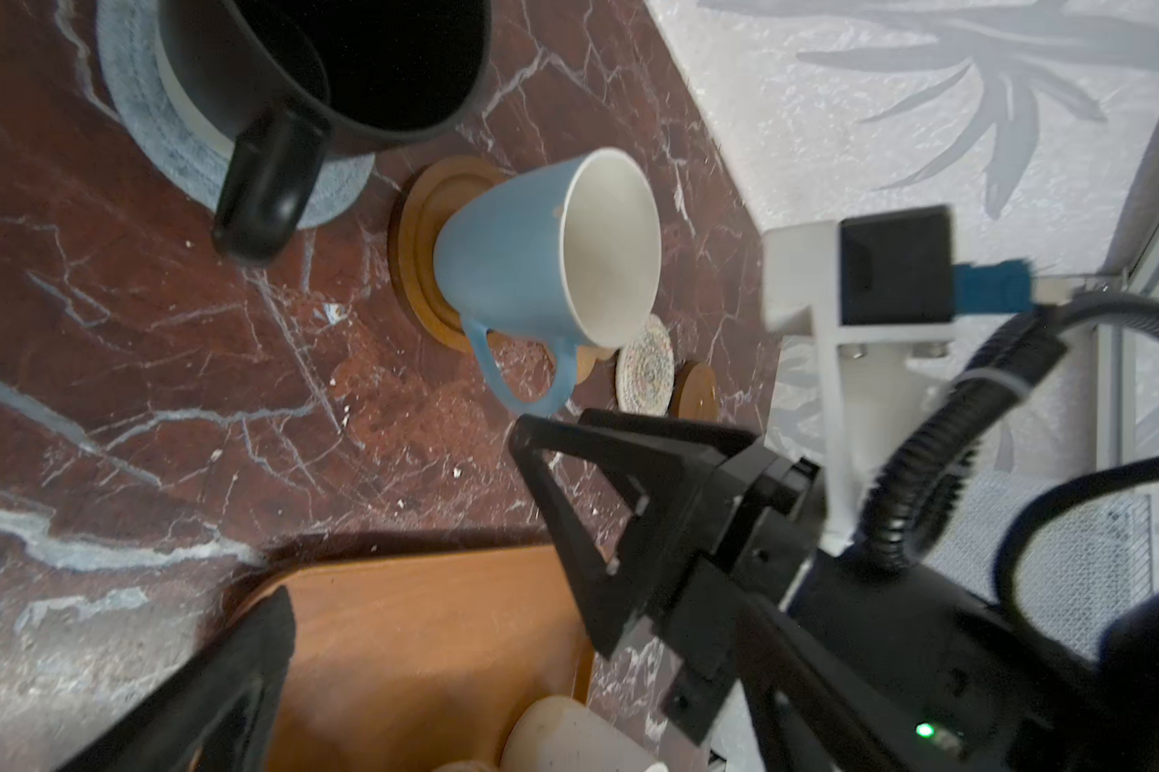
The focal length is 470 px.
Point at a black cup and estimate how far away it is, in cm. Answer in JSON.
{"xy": [327, 45], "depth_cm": 20.4}
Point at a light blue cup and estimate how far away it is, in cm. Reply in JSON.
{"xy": [548, 252], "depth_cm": 19.0}
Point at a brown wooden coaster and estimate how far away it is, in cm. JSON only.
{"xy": [456, 180], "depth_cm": 27.3}
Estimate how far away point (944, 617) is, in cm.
12.0
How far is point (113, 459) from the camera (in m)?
0.18
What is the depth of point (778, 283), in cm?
14.5
